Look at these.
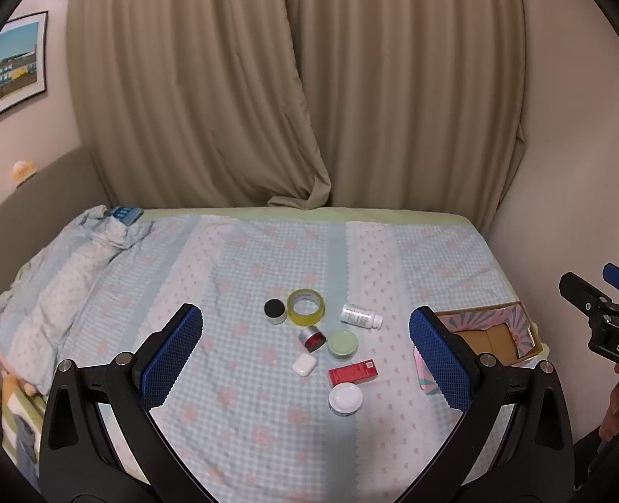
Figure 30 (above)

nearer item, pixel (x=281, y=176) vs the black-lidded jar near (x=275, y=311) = black-lidded jar near (x=275, y=311)
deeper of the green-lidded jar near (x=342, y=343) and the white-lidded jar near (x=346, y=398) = green-lidded jar
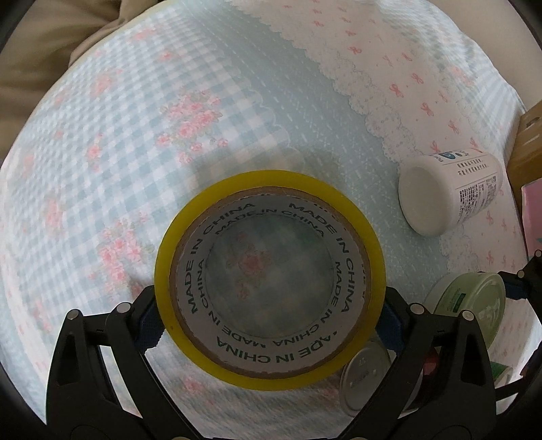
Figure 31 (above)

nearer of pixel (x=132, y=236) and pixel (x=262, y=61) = pixel (x=132, y=236)
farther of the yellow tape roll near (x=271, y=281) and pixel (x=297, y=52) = pixel (x=297, y=52)
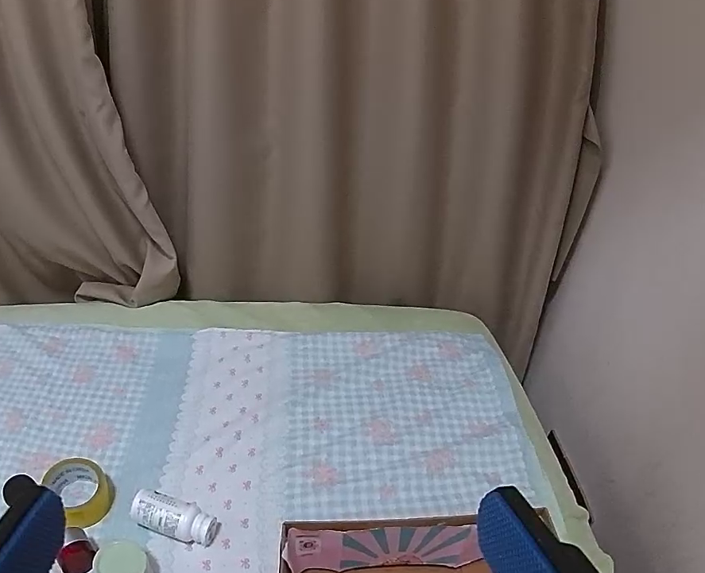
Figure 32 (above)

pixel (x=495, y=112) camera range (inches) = 34.2
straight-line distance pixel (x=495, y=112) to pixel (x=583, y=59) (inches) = 8.3
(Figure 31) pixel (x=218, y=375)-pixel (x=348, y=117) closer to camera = pixel (x=218, y=375)
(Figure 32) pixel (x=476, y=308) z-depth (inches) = 43.9
